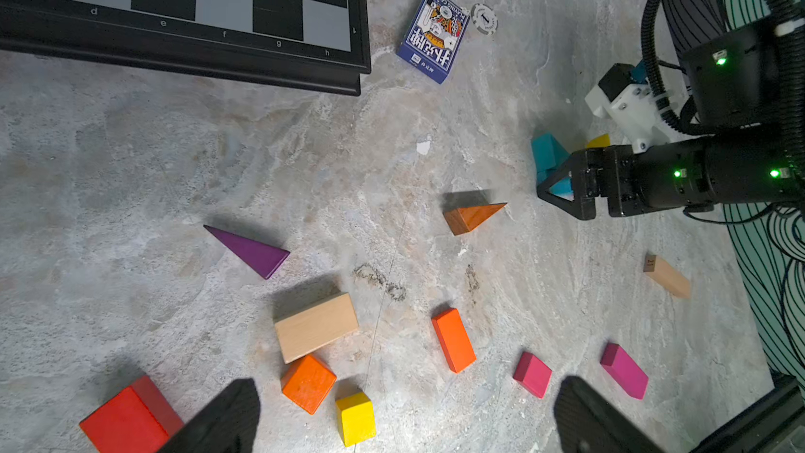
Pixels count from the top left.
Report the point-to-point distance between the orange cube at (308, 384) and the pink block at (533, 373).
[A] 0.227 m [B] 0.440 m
A
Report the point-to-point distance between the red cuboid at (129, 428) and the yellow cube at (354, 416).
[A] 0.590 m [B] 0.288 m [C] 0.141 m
C
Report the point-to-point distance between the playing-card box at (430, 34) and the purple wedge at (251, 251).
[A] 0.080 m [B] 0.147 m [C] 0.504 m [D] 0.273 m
D
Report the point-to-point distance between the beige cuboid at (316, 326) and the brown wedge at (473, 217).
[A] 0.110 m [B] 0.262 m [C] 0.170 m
C
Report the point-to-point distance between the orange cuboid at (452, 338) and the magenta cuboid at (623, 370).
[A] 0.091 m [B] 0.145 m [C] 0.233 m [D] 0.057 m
C
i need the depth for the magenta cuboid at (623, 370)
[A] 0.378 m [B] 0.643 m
A
